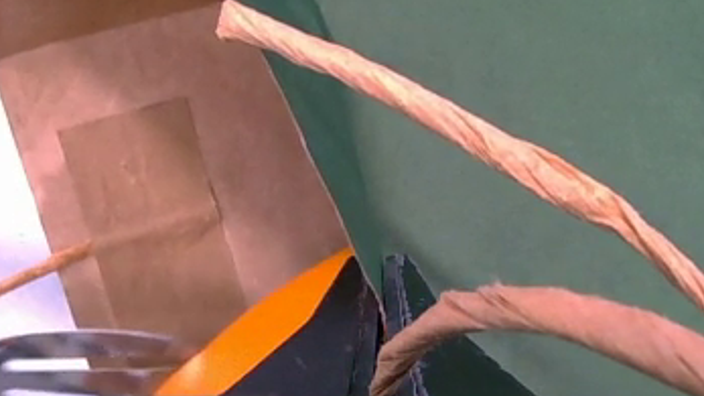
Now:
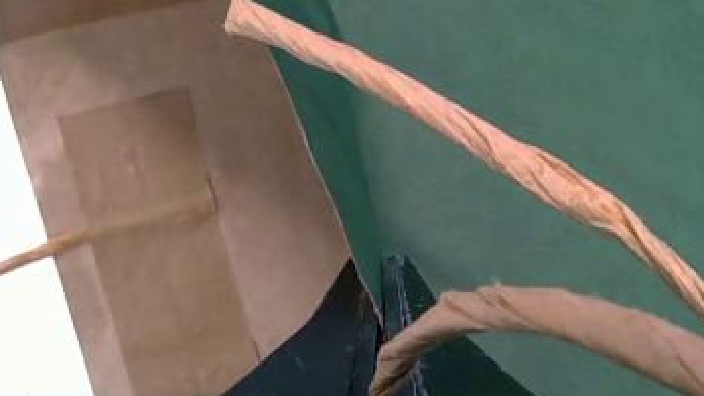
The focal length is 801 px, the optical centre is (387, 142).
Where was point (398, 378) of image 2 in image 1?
on the gripper
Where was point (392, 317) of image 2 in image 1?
on the gripper
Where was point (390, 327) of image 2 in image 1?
on the gripper
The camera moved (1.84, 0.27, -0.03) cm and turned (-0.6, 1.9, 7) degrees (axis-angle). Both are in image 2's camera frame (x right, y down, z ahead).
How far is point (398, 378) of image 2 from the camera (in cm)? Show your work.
Match in image 1: it moves with the camera, so can't triangulate
Depth ≈ 8.8 cm
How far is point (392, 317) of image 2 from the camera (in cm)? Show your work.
Match in image 1: it moves with the camera, so can't triangulate
Depth ≈ 11.0 cm
